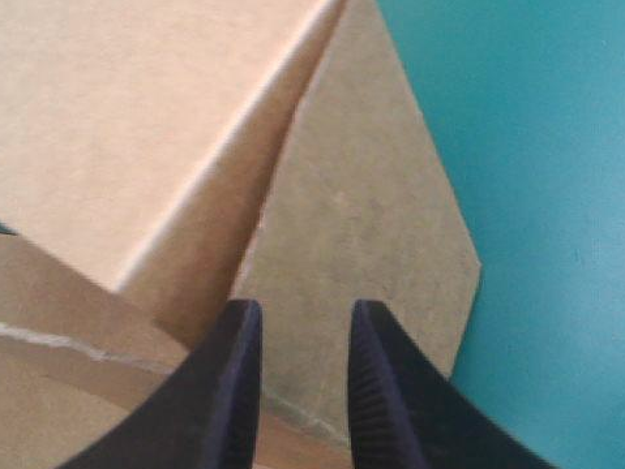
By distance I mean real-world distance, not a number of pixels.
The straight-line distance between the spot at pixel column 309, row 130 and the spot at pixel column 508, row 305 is 17.8 centimetres.
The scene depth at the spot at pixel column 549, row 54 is 29.7 centimetres.
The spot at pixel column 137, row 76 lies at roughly 13.7 centimetres from the camera.
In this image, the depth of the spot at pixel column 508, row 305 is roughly 28.5 centimetres.
